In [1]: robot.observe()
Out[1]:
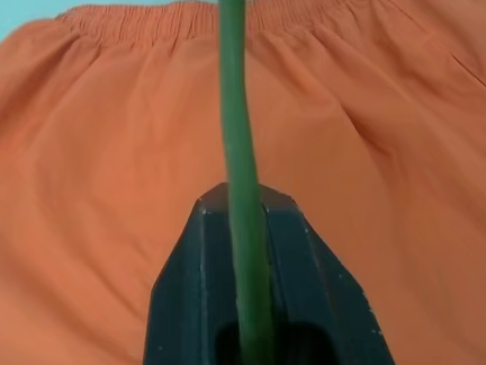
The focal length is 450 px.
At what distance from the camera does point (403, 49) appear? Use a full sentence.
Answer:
Point (403, 49) appears at a camera distance of 21.3 centimeters.
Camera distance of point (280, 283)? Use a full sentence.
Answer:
Looking through the camera, point (280, 283) is about 6.4 centimeters away.
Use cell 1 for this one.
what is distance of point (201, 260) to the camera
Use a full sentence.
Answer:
The z-distance from the camera to point (201, 260) is 6.6 centimeters.
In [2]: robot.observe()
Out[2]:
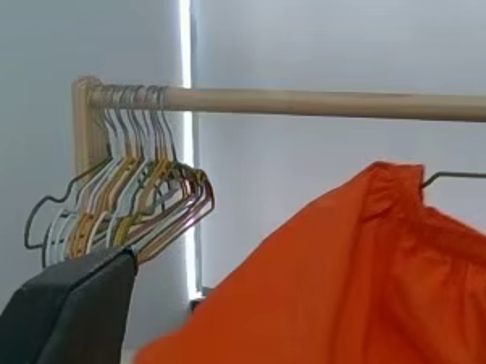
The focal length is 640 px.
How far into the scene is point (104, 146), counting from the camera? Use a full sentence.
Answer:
In camera coordinates, point (104, 146) has a depth of 88.4 centimeters.
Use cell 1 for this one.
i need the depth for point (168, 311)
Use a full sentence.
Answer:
The camera sees point (168, 311) at a depth of 6.2 centimeters.
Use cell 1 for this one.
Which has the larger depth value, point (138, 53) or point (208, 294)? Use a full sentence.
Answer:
Of point (138, 53) and point (208, 294), the camera is farther from point (138, 53).
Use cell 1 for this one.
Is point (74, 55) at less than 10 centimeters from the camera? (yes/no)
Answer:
no
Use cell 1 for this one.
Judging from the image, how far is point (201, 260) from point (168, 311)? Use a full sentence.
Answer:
Point (201, 260) and point (168, 311) are 0.9 centimeters apart.
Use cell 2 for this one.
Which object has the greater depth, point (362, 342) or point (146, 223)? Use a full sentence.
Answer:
Of the pair point (362, 342) and point (146, 223), the one farther out is point (146, 223).
